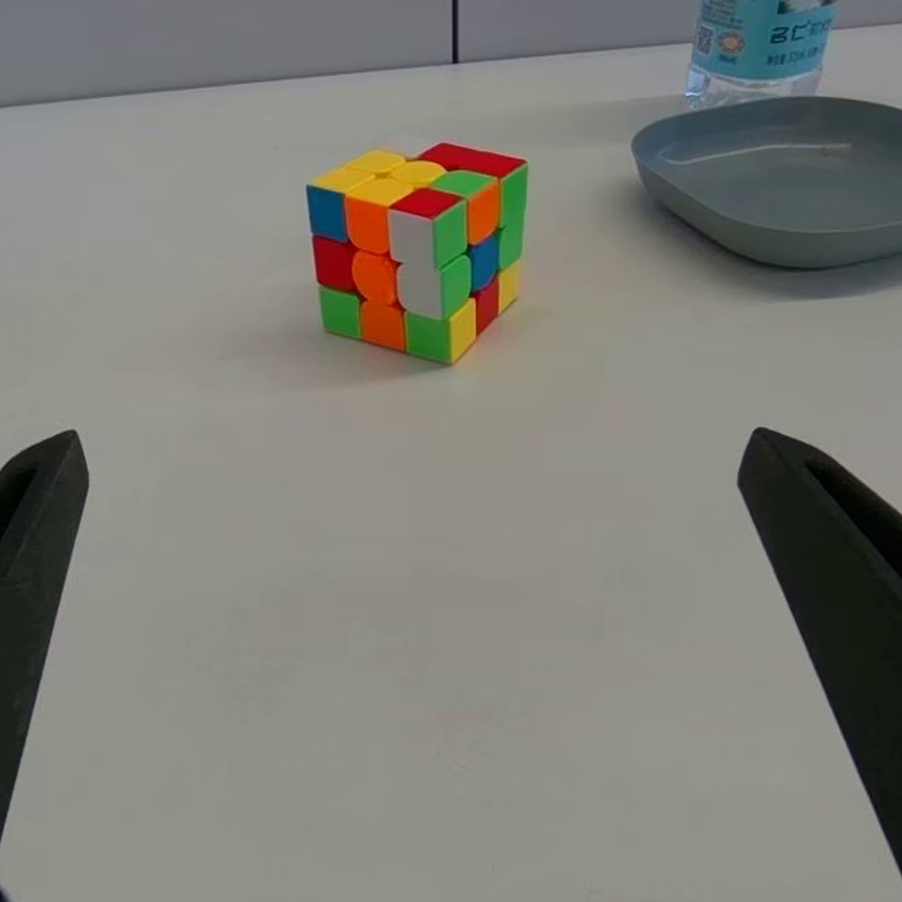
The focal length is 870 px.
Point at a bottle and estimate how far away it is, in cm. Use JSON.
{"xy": [739, 45], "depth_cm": 44.0}
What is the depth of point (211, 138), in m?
0.511
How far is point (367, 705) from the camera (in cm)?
20.5
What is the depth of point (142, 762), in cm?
19.9
